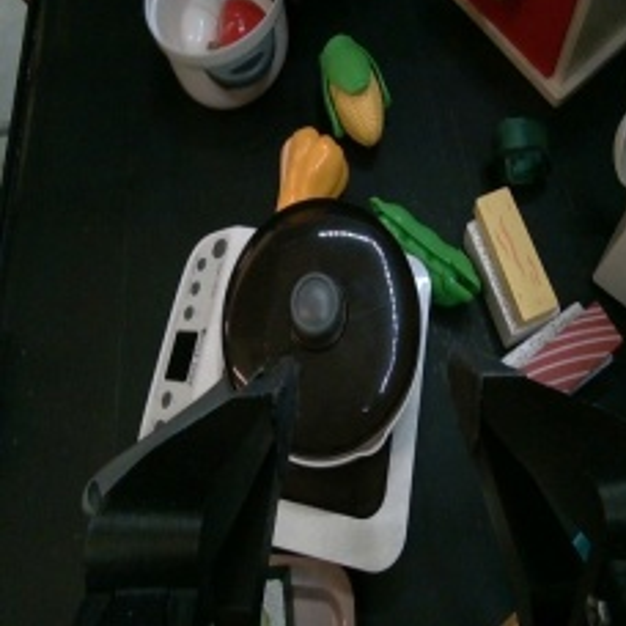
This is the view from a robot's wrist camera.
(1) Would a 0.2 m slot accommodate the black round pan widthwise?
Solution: yes
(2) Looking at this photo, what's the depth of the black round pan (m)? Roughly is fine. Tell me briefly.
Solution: 0.22 m from the camera.
